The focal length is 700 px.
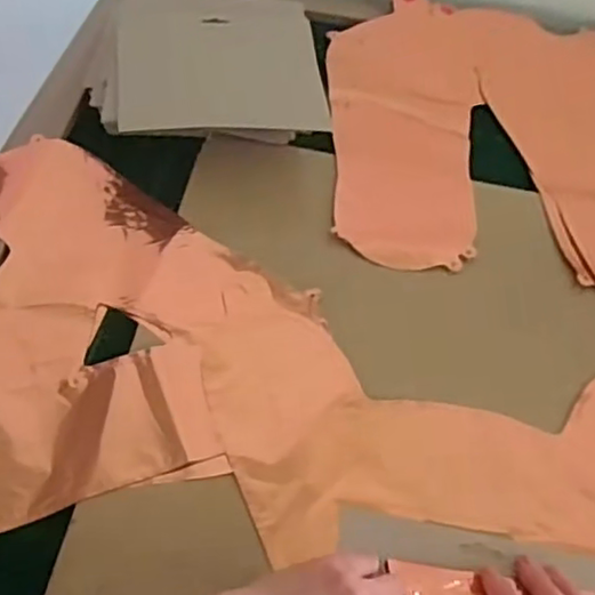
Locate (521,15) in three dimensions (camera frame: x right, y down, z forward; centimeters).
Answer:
(25.1, -32.9, 91.7)

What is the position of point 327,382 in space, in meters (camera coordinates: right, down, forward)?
(0.019, 0.067, 0.550)

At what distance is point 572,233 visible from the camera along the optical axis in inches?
27.89

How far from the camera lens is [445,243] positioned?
670 mm

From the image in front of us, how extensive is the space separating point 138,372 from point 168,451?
72mm

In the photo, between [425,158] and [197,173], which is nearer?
[197,173]

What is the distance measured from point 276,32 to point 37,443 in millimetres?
481

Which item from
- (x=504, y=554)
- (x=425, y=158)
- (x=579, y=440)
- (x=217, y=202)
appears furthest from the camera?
(x=425, y=158)

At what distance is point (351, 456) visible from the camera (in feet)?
1.687

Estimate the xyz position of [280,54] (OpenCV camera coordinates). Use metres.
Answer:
(-0.023, -0.236, 0.709)

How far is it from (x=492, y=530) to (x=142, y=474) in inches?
9.67

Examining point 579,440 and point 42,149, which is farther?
point 42,149

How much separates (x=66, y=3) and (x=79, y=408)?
0.737 m

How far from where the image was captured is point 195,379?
53.6cm

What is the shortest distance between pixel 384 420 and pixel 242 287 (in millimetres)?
158

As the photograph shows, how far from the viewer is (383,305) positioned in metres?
0.617

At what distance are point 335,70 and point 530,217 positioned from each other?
0.883 feet

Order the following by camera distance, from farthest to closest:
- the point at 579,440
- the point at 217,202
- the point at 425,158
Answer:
the point at 425,158 > the point at 217,202 > the point at 579,440

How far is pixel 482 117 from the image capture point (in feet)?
2.651

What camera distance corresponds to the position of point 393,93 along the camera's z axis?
804 mm

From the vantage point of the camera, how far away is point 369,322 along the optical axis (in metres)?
0.608

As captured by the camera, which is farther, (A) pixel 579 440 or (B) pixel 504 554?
(A) pixel 579 440

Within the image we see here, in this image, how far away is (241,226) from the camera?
2.111 ft
